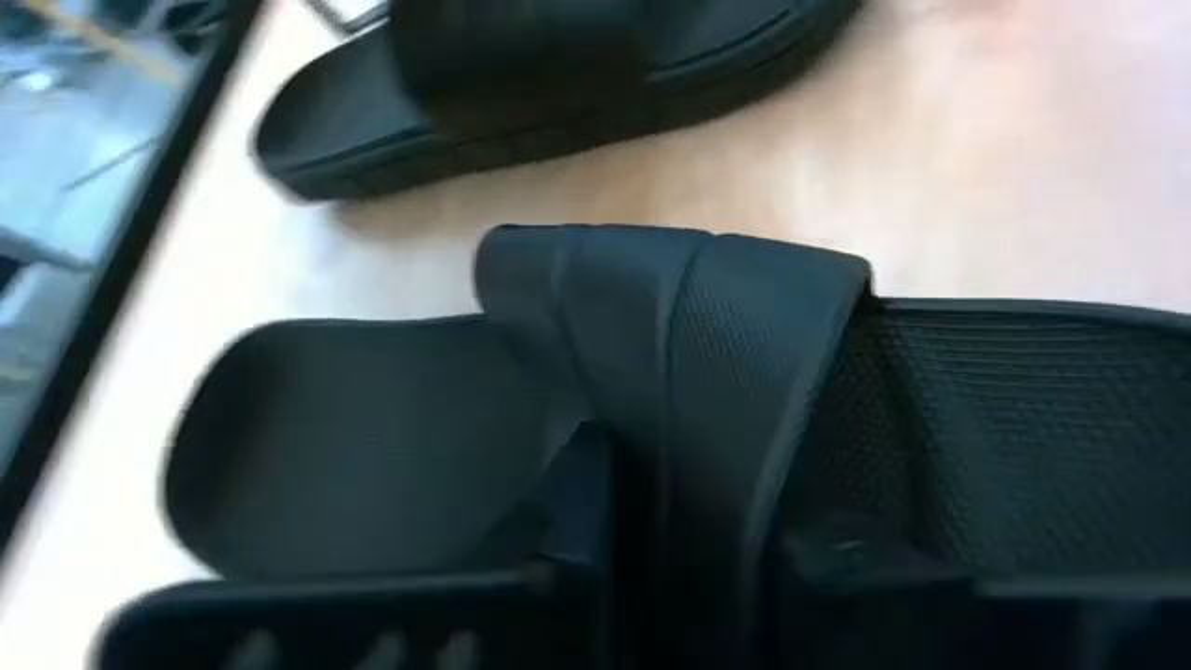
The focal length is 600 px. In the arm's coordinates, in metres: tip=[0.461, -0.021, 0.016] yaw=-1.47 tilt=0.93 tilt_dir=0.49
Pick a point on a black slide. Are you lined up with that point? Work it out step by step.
Black slide: pixel (486, 84)
Spot straight below the gripper: (656, 446)
Gap right in the picture: about -0.042 m
Gap up in the picture: about 0.109 m
Picture right, in the arm's axes = (cos(yaw), sin(yaw)) = (cos(-1.47), sin(-1.47)) = (0.101, -0.995)
Picture up, in the arm's axes = (-sin(yaw), cos(yaw)) = (0.995, 0.101)
Move = gap right * picture right + gap up * picture up = -0.042 * (0.101, -0.995) + 0.109 * (0.995, 0.101) = (0.104, 0.053) m
Goal = tip + move = (0.461, -0.021) + (0.104, 0.053) = (0.565, 0.032) m
Distance to move = sqrt(0.104^2 + 0.053^2) = 0.117 m
Lined up (within 0.02 m)? 0.117 >= 0.02, so no
